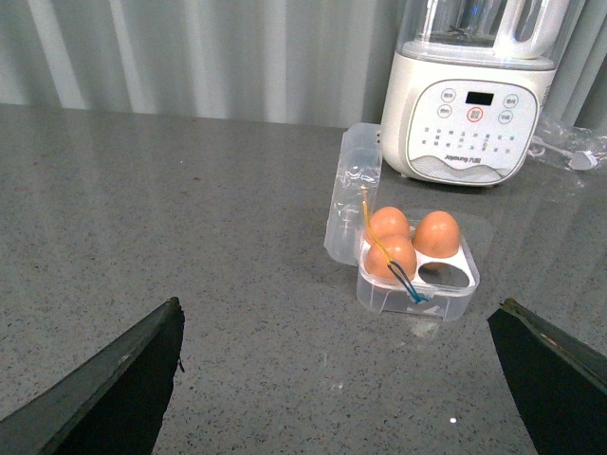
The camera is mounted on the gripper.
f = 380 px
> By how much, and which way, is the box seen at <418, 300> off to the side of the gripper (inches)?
Best guess: 3.4 inches to the right.
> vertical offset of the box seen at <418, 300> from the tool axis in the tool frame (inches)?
It's 5.2 inches down.
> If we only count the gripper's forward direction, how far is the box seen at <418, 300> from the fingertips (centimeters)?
16.0 centimeters in the pointing direction.
